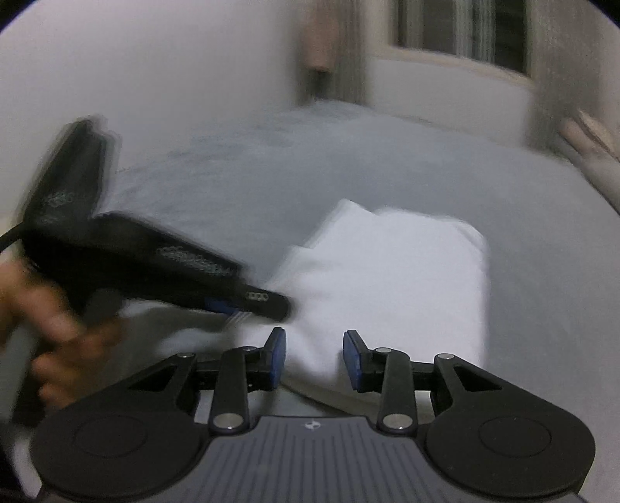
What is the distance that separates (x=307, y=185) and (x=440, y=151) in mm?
486

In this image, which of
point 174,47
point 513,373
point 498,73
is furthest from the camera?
point 498,73

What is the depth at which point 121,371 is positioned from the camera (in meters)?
0.186

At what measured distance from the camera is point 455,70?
1757 millimetres

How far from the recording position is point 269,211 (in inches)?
15.47

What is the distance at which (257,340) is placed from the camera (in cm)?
18.9

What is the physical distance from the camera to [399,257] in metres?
0.247

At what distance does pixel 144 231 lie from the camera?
0.122m

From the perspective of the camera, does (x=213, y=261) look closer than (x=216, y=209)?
Yes

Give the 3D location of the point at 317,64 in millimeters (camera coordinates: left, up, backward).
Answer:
(-55, 1607, -1827)

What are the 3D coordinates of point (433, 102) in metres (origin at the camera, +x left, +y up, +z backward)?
(-1.064, 1.435, -1.999)

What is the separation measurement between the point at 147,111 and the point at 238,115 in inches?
29.46

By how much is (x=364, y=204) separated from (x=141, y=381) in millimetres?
386

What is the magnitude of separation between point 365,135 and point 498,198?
475 millimetres

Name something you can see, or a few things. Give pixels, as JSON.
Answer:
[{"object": "window", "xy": [460, 30]}]

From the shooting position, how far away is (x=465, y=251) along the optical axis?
25.4cm

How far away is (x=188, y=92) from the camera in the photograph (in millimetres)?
1263

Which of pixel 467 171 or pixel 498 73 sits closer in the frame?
pixel 467 171
